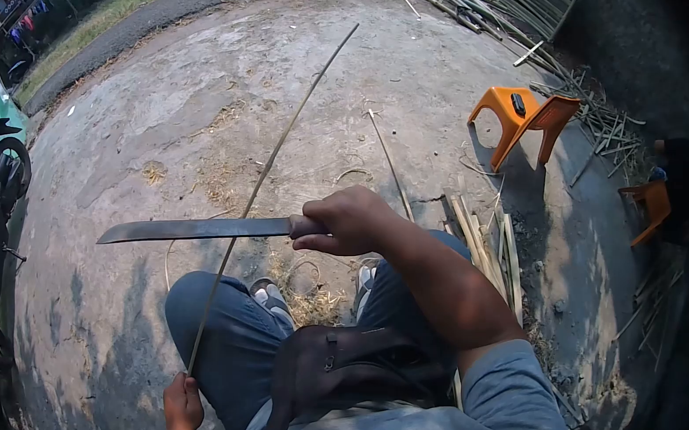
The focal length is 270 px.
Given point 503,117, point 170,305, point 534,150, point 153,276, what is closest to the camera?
point 170,305

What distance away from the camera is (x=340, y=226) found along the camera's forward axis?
13.40 inches

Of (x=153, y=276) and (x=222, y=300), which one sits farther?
(x=153, y=276)

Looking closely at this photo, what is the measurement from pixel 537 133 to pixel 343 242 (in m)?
1.223

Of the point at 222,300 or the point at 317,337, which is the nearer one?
the point at 317,337

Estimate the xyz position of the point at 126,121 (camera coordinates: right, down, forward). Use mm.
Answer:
(-1093, -509, 992)

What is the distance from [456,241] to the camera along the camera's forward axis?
0.423 meters

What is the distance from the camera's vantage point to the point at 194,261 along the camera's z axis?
0.769 meters

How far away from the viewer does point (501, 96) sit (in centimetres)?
87.1

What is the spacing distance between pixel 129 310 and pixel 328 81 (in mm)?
1226

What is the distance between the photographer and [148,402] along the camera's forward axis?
55.4 cm

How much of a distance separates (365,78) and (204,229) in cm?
109.2

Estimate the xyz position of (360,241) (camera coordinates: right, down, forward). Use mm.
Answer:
(21, 34, 345)

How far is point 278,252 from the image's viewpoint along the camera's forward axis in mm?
816

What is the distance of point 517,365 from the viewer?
235mm

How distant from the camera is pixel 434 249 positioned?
0.331m

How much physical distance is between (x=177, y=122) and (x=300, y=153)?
61.5 centimetres

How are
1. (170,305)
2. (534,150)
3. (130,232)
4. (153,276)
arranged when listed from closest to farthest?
1. (130,232)
2. (170,305)
3. (153,276)
4. (534,150)

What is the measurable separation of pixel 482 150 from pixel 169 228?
110.8cm

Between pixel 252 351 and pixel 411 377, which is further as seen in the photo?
pixel 252 351

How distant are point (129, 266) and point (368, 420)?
929mm

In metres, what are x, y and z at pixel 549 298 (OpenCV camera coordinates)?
(0.829, 0.307, 0.810)

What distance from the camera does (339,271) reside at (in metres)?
0.812
